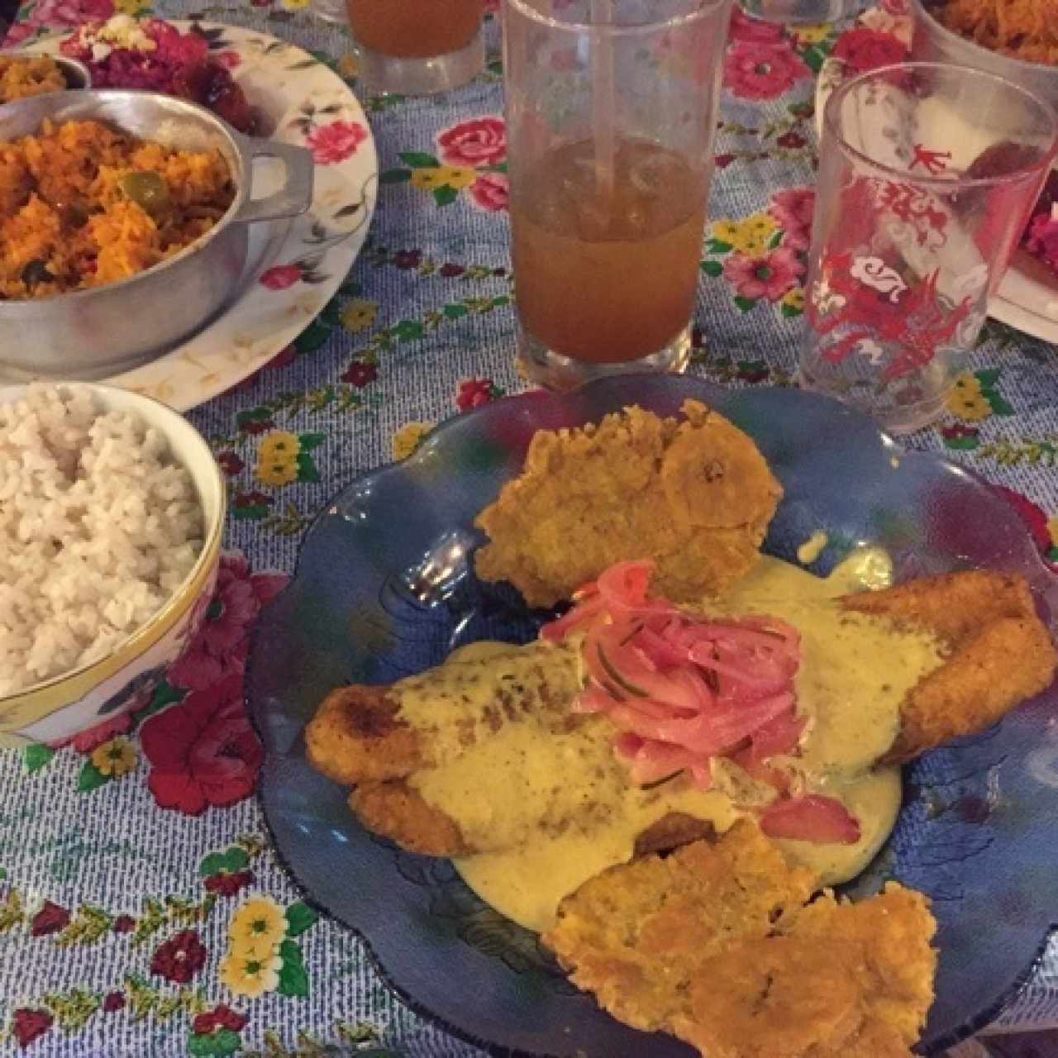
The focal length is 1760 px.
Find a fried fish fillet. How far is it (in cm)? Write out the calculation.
Location: (930, 707)
Edge pixels: (321, 771), (1046, 639)
Size in the image = √((1046 - 321)² + (771 - 639)²) = 737 px
Real size ≈ 21.5 cm
Distance = focal length × real size / size in the image = 1760 × 21.5 / 737 = 51.3 cm
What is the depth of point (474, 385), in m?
0.654
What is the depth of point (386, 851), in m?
0.496
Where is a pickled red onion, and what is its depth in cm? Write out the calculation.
Location: (683, 679)
Edge pixels: (566, 615), (797, 741)
Size in the image = √((797 - 566)² + (741 - 615)²) = 263 px
Real size ≈ 7.7 cm
Distance = focal length × real size / size in the image = 1760 × 7.7 / 263 = 51.5 cm
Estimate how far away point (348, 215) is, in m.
0.696
